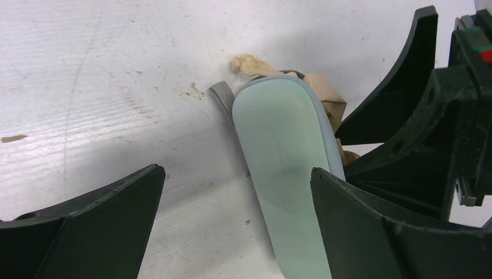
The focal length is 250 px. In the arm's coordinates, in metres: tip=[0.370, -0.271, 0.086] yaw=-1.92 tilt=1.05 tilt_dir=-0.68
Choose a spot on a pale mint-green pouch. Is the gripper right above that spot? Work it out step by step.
Pale mint-green pouch: pixel (282, 125)
Where the gripper would land: (197, 167)
Offset right in the picture ≈ 0.035 m
Offset up in the picture ≈ 0.030 m
Picture right, in the arm's axes = (cos(yaw), sin(yaw)) = (cos(-1.92), sin(-1.92)) = (-0.342, -0.940)
Picture up, in the arm's axes = (-sin(yaw), cos(yaw)) = (0.940, -0.342)
Move = offset right × picture right + offset up × picture up = 0.035 × (-0.342, -0.940) + 0.030 × (0.940, -0.342) = (0.016, -0.043) m
Target = tip + move = (0.370, -0.271) + (0.016, -0.043) = (0.386, -0.314) m
Length of the move = √(0.016² + (-0.043)²) = 0.046 m
Lined up (within 0.02 m)? 0.046 ≥ 0.02, so no
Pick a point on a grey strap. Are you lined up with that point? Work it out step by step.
Grey strap: pixel (221, 91)
Where the gripper would land: (197, 167)
Offset right in the picture ≈ 0.019 m
Offset up in the picture ≈ 0.068 m
Picture right, in the arm's axes = (cos(yaw), sin(yaw)) = (cos(-1.92), sin(-1.92)) = (-0.342, -0.940)
Picture up, in the arm's axes = (-sin(yaw), cos(yaw)) = (0.940, -0.342)
Move = offset right × picture right + offset up × picture up = 0.019 × (-0.342, -0.940) + 0.068 × (0.940, -0.342) = (0.057, -0.041) m
Target = tip + move = (0.370, -0.271) + (0.057, -0.041) = (0.427, -0.312) m
Length of the move = √(0.057² + (-0.041)²) = 0.070 m
Lined up (within 0.02 m)? 0.070 ≥ 0.02, so no
